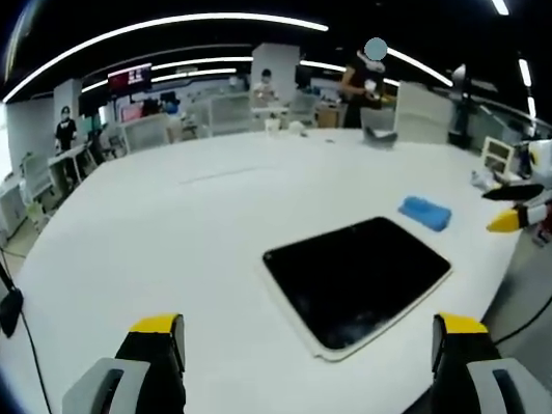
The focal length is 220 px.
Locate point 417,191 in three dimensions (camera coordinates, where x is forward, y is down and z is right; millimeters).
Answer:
(472, -44, 355)

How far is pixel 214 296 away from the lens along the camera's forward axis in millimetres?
224

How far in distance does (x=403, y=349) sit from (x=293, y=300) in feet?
0.409

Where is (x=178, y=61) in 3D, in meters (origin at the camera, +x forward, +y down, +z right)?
(4.072, -3.484, -2.438)

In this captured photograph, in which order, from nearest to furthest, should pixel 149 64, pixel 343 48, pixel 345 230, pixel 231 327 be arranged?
pixel 231 327 → pixel 345 230 → pixel 149 64 → pixel 343 48

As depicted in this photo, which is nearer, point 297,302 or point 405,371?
point 405,371

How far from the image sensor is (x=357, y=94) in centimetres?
145.3

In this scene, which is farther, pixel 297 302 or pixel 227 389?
pixel 297 302

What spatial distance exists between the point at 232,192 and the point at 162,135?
6.077 feet

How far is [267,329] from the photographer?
187mm

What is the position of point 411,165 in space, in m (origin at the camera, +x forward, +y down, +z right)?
(0.688, -0.161, 0.491)

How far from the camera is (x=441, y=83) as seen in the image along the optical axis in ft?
10.726

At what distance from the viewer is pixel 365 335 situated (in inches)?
6.58

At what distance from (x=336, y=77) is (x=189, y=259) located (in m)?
5.539

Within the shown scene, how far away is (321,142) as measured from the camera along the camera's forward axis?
0.930 m

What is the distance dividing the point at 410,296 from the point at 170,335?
0.238m

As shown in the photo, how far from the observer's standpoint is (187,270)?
0.852ft

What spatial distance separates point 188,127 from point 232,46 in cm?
318.1

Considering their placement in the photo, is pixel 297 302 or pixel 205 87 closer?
pixel 297 302

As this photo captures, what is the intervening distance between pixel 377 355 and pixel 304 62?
5558 mm

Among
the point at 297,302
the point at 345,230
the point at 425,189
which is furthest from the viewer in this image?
the point at 425,189

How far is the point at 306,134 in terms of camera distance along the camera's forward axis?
3.660ft

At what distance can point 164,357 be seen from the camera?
62mm
